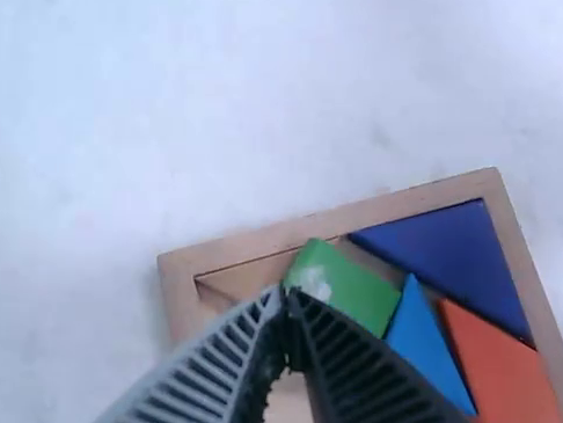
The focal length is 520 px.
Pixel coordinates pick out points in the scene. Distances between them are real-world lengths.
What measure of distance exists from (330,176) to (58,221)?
0.09 meters

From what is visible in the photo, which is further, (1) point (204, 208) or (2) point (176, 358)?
(1) point (204, 208)

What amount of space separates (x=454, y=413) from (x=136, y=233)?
0.12 metres

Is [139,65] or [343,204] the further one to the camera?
[139,65]

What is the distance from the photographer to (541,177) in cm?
18.7

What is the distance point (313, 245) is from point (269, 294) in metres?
0.05

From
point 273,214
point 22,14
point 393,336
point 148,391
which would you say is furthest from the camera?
point 22,14

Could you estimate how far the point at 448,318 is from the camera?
16.3cm

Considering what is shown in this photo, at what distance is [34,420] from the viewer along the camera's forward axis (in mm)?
164

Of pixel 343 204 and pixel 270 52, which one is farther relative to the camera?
pixel 270 52

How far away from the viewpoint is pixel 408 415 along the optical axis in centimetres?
8.7

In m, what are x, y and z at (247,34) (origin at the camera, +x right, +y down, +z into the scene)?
(-0.013, -0.068, 0.202)

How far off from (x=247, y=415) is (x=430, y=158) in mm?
126

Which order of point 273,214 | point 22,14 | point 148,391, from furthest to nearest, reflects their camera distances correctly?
point 22,14 → point 273,214 → point 148,391

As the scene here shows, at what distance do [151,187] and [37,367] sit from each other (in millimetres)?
66

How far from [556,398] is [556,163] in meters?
0.08

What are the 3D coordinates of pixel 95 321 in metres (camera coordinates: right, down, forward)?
(-0.059, 0.035, 0.172)

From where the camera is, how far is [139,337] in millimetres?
171

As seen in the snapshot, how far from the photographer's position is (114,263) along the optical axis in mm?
177

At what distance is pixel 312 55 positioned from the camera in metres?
0.20

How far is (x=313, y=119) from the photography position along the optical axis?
0.19 metres

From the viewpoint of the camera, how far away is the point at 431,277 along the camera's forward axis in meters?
0.17

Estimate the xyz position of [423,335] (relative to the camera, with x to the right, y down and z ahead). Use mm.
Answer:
(44, 39, 161)
